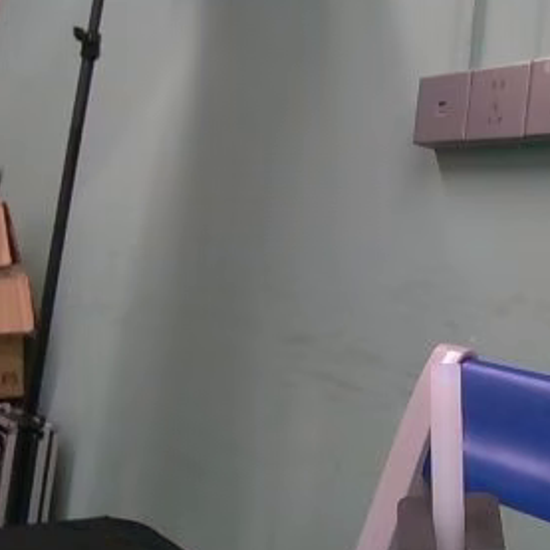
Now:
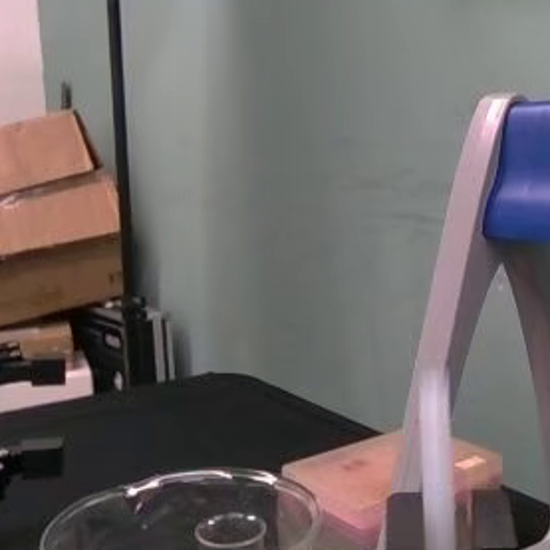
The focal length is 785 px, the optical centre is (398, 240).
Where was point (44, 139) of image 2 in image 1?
out of view
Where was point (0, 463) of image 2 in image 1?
out of view
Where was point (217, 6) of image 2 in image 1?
[173, 136]
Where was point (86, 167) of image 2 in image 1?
[3, 262]
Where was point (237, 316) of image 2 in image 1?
[132, 442]
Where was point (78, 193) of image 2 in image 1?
out of view
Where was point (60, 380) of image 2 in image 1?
out of view
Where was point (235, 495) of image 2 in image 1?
out of view
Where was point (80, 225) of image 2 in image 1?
out of view
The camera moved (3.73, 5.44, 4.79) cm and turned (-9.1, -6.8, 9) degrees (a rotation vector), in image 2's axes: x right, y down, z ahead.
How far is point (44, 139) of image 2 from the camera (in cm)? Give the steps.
In image 1: out of view, so can't triangulate
Estimated depth ≈ 177.8 cm
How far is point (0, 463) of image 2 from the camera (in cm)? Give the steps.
In image 1: out of view, so can't triangulate
Estimated depth ≈ 36.1 cm
